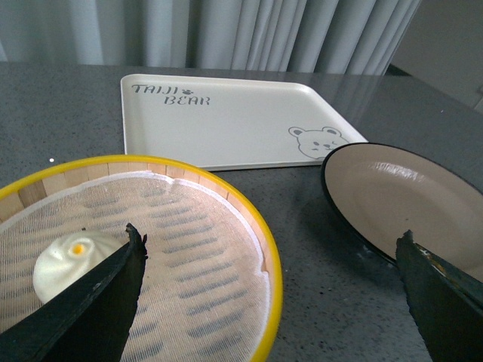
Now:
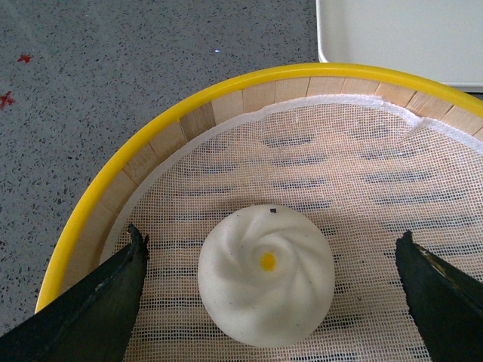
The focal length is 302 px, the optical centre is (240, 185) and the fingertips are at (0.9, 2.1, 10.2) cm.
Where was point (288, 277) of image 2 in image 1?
[90, 254]
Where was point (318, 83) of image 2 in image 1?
[113, 166]
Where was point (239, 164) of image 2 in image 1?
[67, 219]
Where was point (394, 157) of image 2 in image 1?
[167, 203]
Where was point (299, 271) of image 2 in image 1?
[97, 251]
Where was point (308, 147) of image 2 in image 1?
[114, 205]
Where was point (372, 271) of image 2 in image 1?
[155, 261]
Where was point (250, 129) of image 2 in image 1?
[73, 198]
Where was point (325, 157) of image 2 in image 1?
[126, 208]
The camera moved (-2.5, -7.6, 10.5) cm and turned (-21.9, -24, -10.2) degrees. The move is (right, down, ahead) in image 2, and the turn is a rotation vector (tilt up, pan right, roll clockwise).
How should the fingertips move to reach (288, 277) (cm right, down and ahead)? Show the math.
In image 1: (90, 254)
Lens distortion: small
Without the rotation = (90, 254) rotated by (21.9, 24, 10.2) degrees = (229, 121)
Disparity in y = 121 - 277 = -156 px
Pixels from centre = 121 - 185 = -64 px
Depth = (focal length * move down - pixels from centre * move ahead) / disparity = (302 * (-7.6) - (-64) * 10.5) / (-156) = (-2295.2 - (-672)) / (-156) = -1623.2 / (-156) = 10.4 cm
Right of the camera = (x - centre x) * depth / focal length = (288 - 240) * 10.4 / 302 = 1.7 cm
Down from the camera = (y - centre y) * depth / focal length = (277 - 185) * 10.4 / 302 = 3.2 cm
From the fingertips = (right, down, depth) - fingertips = (1.7, 3.2, 10.4) - (0.9, 2.1, 10.2) = (0.8, 1.1, 0.2) cm
Would closing now pinch that exact spot? maybe
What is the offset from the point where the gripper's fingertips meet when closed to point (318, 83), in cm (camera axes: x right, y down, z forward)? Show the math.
In image 1: (113, 166)
Lens distortion: small
Without the rotation = (113, 166) rotated by (21.9, 24, 10.2) degrees = (257, 34)
Disparity in x = 257 - 318 = -61 px
Pixels from centre = 257 - 240 = 17 px
Depth = (focal length * move right - pixels from centre * move ahead) / disparity = (302 * (-2.5) - 17 * 10.5) / (-61) = (-755 - 178.5) / (-61) = -933.5 / (-61) = 15.3 cm
Right of the camera = (x - centre x) * depth / focal length = (318 - 240) * 15.3 / 302 = 4.0 cm
Down from the camera = (y - centre y) * depth / focal length = (83 - 185) * 15.3 / 302 = -5.2 cm
From the fingertips = (right, down, depth) - fingertips = (4.0, -5.2, 15.3) - (0.9, 2.1, 10.2) = (3.1, -7.3, 5.1) cm
Would closing now pinch that exact spot? no
